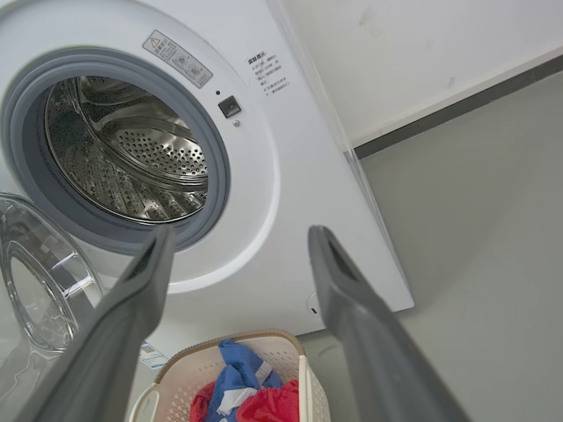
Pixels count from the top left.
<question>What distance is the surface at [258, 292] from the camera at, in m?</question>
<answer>Looks like 0.604 m.</answer>
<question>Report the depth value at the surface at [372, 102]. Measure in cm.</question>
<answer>101.4 cm.</answer>
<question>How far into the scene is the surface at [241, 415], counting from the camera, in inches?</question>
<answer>It's 19.1 in away.</answer>
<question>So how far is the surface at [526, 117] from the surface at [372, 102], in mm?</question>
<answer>roughly 371 mm</answer>
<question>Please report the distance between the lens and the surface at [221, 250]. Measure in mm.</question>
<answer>I'd say 564 mm.</answer>
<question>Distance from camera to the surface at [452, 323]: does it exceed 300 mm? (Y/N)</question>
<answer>Y</answer>
